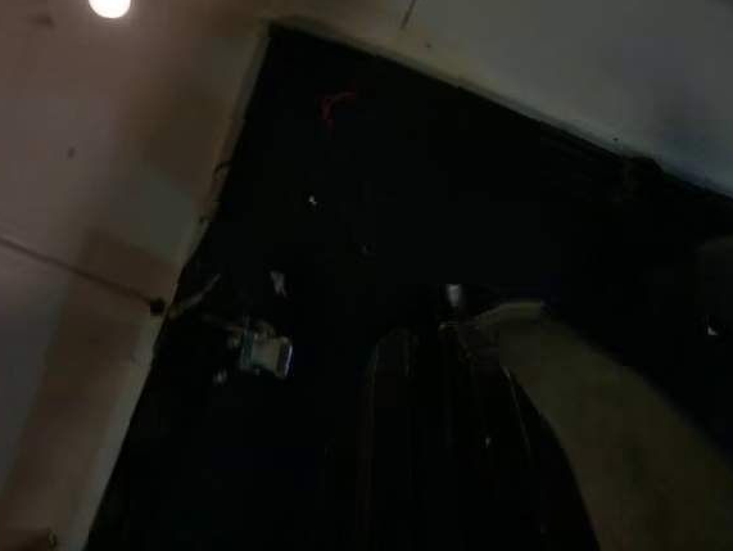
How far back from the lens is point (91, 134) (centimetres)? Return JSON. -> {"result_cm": 52.4}
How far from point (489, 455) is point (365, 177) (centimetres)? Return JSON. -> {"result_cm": 46.7}
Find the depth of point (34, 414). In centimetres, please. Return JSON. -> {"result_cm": 54.0}
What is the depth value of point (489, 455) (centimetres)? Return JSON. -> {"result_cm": 7.3}
